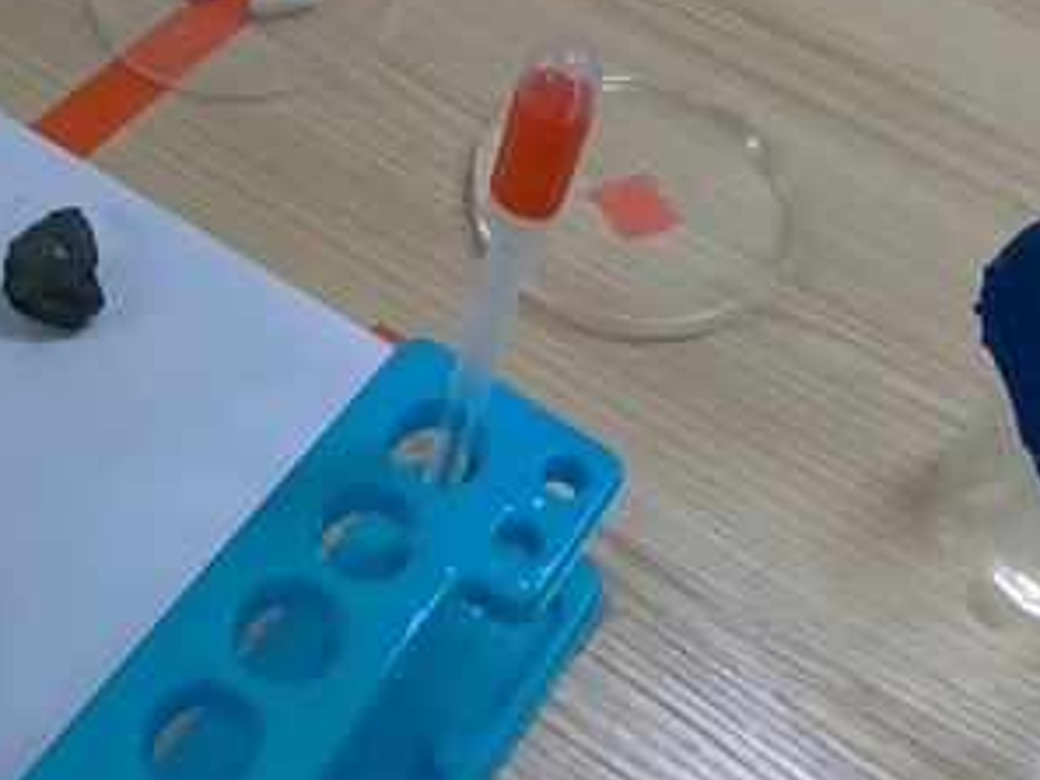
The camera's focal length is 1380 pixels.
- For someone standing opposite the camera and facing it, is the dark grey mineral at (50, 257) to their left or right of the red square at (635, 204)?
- right
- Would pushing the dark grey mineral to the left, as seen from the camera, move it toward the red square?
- no
